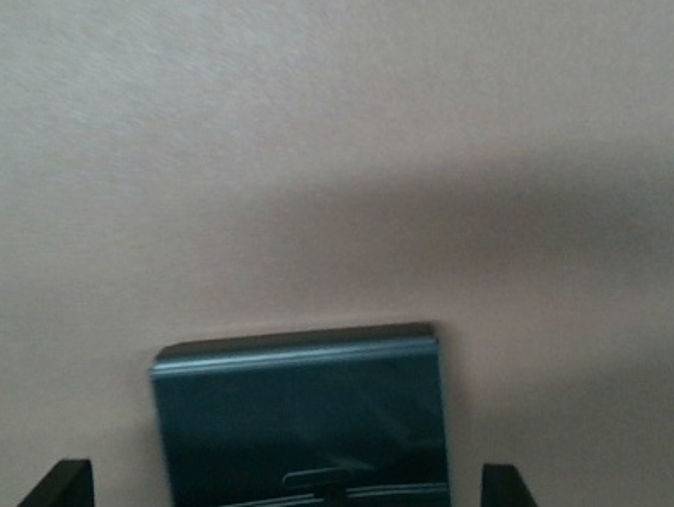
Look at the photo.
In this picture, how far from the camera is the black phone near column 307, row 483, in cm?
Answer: 16.8
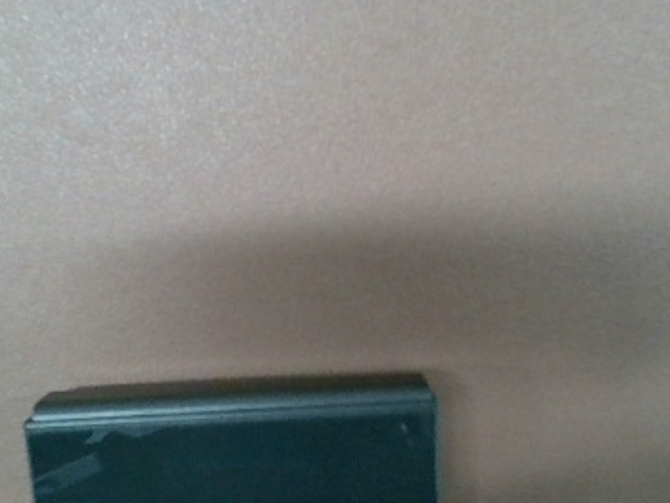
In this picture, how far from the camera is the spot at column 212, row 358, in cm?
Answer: 14.2
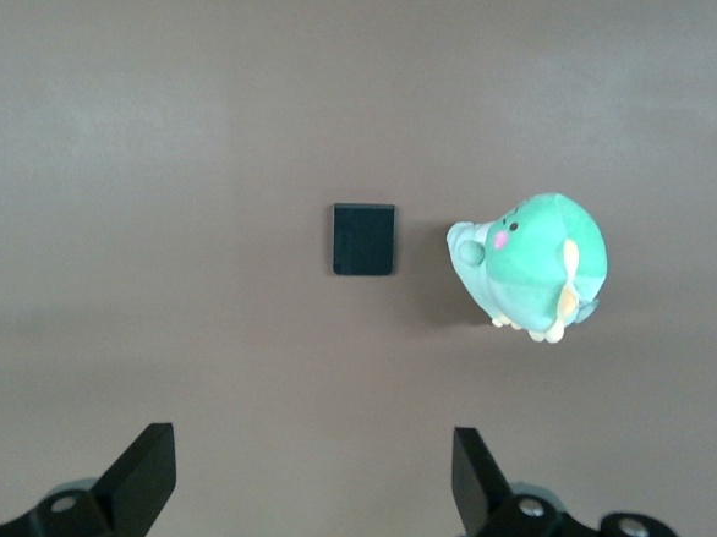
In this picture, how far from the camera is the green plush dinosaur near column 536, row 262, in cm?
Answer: 40.3
